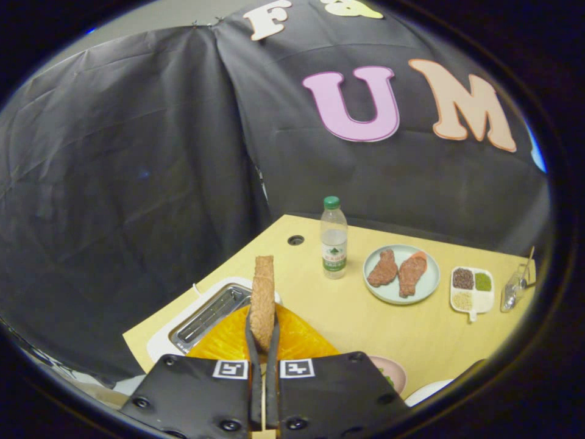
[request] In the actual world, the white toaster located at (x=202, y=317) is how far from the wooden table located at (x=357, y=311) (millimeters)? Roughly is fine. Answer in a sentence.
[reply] Measured in 3D, the distance from the white toaster located at (x=202, y=317) to the wooden table located at (x=357, y=311) is 312 millimetres.
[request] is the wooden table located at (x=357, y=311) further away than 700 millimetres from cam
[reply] No.
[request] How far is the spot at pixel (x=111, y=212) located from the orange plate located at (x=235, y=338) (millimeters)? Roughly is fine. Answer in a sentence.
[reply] Going straight from the spot at pixel (x=111, y=212) to the orange plate located at (x=235, y=338) covers 653 millimetres.
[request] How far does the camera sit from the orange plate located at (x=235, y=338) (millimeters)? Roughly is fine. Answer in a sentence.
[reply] Seen from the camera, the orange plate located at (x=235, y=338) lies at a depth of 86 millimetres.
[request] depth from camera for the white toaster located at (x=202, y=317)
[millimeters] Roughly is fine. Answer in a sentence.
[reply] The white toaster located at (x=202, y=317) appears at a camera distance of 239 millimetres.
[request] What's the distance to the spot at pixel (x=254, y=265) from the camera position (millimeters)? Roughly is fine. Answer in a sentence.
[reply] The image puts the spot at pixel (x=254, y=265) at a depth of 570 millimetres.
